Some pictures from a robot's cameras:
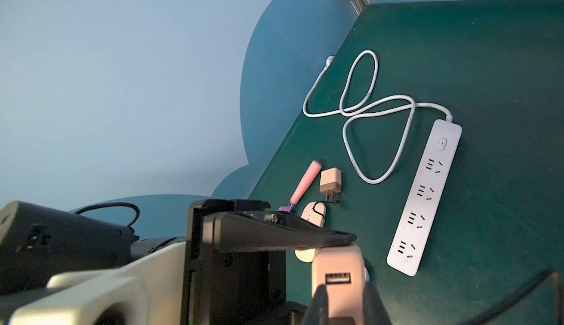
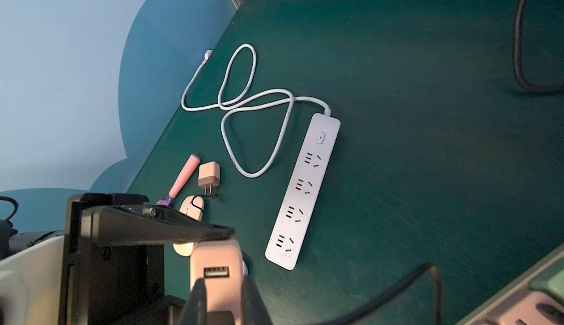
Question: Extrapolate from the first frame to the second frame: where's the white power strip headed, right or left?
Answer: left

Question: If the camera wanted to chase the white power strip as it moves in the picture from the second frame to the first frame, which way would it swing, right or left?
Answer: right

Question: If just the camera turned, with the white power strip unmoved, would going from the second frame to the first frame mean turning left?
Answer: yes

